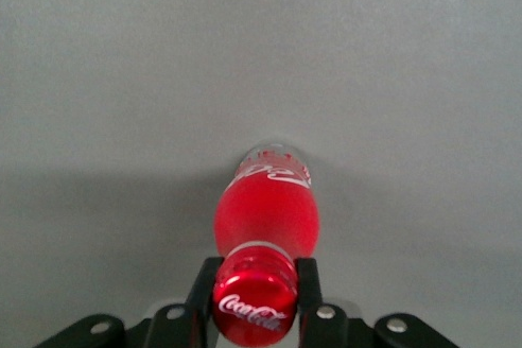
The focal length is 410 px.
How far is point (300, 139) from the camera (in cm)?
30.1
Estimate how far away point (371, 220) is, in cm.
30.9
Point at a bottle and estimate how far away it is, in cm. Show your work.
Pixel: (267, 211)
Endpoints: (216, 244), (314, 246)
Apparent size = sqrt((314 - 216)^2 + (246 - 244)^2) = 98 px
Physical size: about 4.1 cm
Distance = focal length * physical size / apparent size = 410 * 4.1 / 98 = 17.2 cm
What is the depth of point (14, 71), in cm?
29.2
